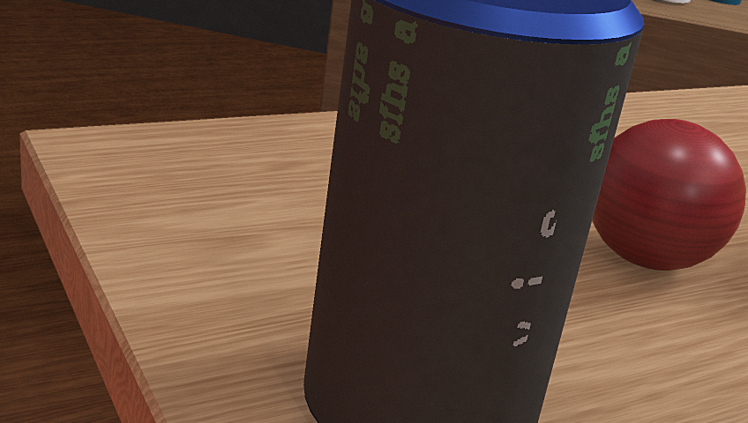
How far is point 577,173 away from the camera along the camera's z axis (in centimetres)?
20.7

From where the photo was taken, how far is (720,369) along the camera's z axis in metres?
0.305

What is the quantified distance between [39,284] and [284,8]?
177.9cm

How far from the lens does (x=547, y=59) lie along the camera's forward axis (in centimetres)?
18.9

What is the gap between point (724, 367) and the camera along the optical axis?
30.7 centimetres

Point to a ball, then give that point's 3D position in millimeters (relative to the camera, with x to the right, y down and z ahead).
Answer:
[669,195], at (102, -6, 327)

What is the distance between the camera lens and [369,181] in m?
0.212

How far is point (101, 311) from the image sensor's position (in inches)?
11.57

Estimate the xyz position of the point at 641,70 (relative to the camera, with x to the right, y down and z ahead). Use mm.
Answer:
(369, -195, 1301)

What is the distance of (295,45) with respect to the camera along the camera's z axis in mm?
3407

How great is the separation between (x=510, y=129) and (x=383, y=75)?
29 millimetres

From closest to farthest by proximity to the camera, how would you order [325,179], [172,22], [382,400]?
[382,400] < [325,179] < [172,22]

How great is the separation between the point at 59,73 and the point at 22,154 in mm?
2624

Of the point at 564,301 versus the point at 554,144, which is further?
the point at 564,301

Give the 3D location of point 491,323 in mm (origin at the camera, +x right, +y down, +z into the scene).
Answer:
(27, 26, 217)

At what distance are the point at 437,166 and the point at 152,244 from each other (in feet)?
0.517

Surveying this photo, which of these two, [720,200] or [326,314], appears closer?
[326,314]

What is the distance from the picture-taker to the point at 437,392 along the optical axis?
225 millimetres
